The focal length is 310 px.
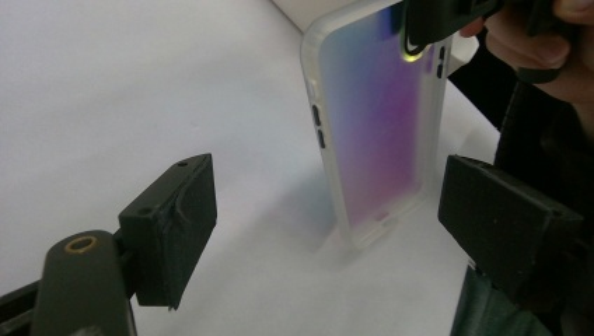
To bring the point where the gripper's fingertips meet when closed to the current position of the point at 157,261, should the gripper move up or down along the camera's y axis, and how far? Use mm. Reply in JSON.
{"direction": "down", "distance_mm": 18}

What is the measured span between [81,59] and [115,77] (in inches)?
0.89

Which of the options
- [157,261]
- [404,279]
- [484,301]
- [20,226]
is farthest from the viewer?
[484,301]

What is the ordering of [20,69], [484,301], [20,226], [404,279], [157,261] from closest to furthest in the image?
[157,261] < [20,226] < [20,69] < [404,279] < [484,301]

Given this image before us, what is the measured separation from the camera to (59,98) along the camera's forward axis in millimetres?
179

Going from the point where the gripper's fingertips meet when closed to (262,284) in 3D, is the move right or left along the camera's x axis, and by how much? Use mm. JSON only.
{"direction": "left", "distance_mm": 31}

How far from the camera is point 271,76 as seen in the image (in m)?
0.28

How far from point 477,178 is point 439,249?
22.6cm

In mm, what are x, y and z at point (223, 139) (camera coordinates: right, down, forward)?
(-53, -21, 221)

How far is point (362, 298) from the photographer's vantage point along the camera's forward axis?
0.21 meters

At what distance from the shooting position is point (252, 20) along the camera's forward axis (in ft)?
1.00

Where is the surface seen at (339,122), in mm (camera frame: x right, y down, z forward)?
(19, -20, 135)

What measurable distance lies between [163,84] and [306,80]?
145 mm

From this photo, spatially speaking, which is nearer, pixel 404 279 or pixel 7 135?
pixel 7 135

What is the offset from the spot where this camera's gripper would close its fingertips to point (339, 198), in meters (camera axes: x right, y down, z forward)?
(0.013, 0.014, 0.052)

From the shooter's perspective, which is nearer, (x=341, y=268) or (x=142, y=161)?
(x=142, y=161)

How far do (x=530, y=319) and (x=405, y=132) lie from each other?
283 mm

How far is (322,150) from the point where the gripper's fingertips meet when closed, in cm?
3.0

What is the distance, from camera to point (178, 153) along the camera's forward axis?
0.653ft

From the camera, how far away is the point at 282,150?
0.24 m

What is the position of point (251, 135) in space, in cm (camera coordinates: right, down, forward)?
(-3.5, -2.6, 23.5)

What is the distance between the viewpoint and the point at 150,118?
7.92 inches

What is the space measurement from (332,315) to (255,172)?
10.9cm

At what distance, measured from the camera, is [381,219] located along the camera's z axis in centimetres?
20.6

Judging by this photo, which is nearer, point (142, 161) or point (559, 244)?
point (559, 244)

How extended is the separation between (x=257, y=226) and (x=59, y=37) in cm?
18.0

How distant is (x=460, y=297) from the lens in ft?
0.87
